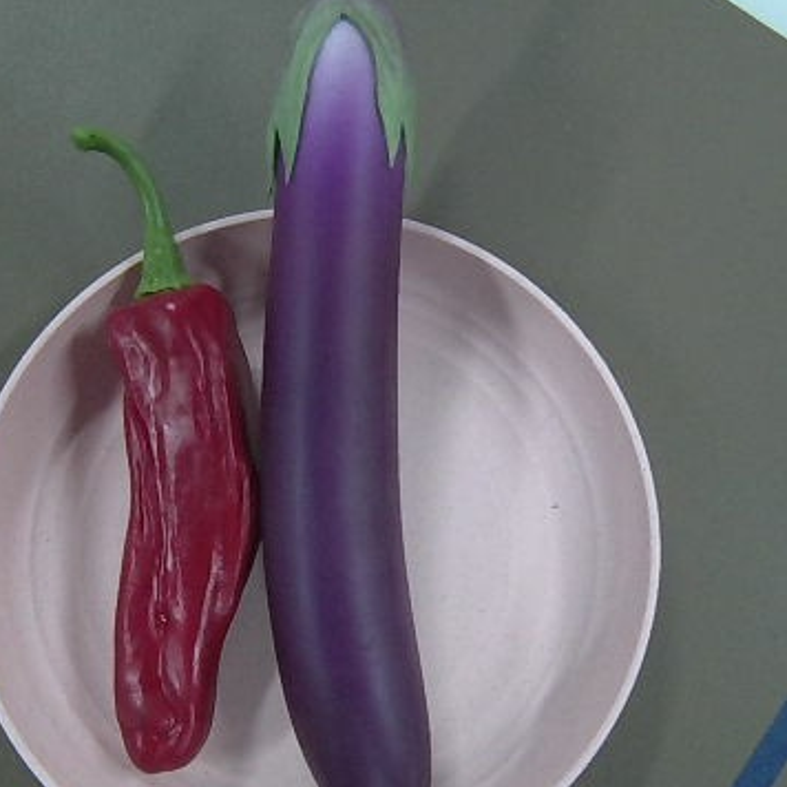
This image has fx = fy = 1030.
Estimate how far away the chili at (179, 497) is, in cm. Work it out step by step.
Real span ≈ 16.0 cm
Edge pixels: (157, 192), (198, 752)
Apparent span = sqrt((198 - 157)^2 + (752 - 192)^2) = 561 px
Distance from the camera = focal length * real span / apparent span = 1030 * 16.0 / 561 = 29.4 cm
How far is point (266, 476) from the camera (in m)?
0.278
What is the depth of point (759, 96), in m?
0.340
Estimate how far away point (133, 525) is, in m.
0.283
